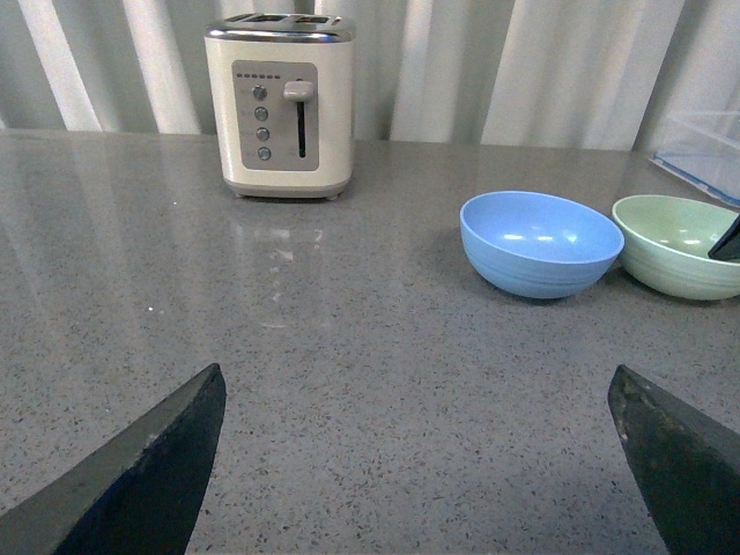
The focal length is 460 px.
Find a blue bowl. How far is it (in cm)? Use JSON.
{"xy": [540, 245], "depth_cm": 43.9}
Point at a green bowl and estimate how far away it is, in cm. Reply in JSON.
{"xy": [672, 231], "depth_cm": 45.3}
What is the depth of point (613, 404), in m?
0.10
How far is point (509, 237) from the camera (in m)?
0.45
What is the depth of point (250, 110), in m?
0.47
